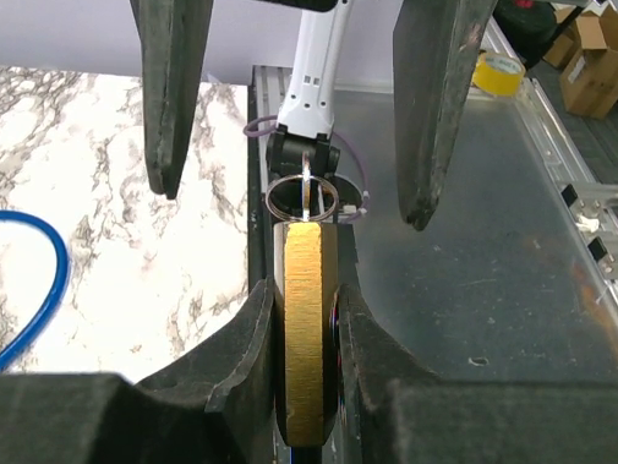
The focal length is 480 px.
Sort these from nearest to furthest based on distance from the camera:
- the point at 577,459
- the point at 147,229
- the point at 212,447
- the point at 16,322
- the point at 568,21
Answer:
the point at 577,459 → the point at 212,447 → the point at 16,322 → the point at 147,229 → the point at 568,21

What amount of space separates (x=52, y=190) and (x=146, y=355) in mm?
276

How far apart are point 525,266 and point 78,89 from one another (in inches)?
29.20

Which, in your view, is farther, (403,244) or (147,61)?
(403,244)

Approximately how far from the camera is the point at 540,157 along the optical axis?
0.85 metres

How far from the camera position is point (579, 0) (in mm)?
1271

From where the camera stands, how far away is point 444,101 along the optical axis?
0.323 ft

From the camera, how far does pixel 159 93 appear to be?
0.09 meters

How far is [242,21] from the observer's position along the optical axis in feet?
2.64

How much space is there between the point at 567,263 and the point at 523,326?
152 millimetres

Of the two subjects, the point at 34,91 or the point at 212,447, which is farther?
the point at 34,91

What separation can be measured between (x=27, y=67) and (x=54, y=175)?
25.4cm

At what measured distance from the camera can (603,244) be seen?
2.311 ft

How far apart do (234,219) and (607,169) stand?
2.16 meters

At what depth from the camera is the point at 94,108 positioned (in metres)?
0.76

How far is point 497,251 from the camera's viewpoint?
0.70 meters

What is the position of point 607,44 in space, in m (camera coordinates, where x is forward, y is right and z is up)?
(2.302, 1.490, 0.935)

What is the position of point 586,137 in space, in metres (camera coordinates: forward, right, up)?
(2.306, 1.383, 0.469)

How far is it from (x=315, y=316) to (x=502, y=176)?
776 mm

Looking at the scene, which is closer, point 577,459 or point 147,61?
point 577,459

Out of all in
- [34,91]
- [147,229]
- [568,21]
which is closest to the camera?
[147,229]

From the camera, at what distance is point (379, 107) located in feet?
2.83

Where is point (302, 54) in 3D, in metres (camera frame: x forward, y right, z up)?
(0.511, -0.006, 0.189)
